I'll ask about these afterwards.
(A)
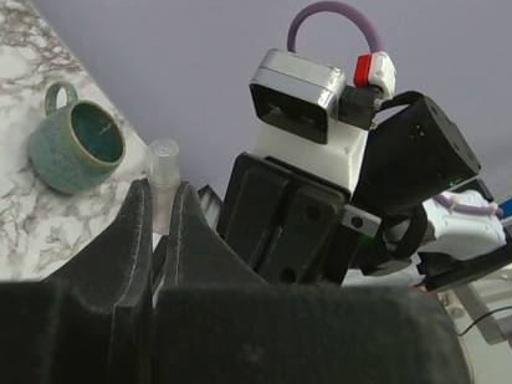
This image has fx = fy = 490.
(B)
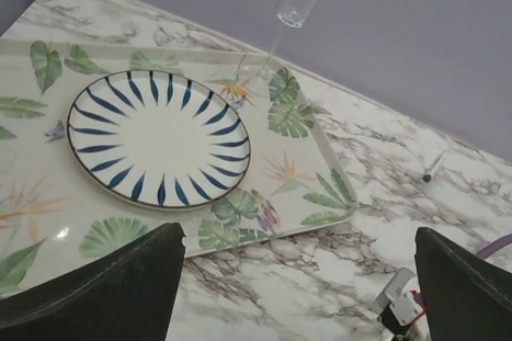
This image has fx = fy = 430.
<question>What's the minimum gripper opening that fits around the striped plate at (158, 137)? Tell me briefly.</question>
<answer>Maybe 20 cm.</answer>
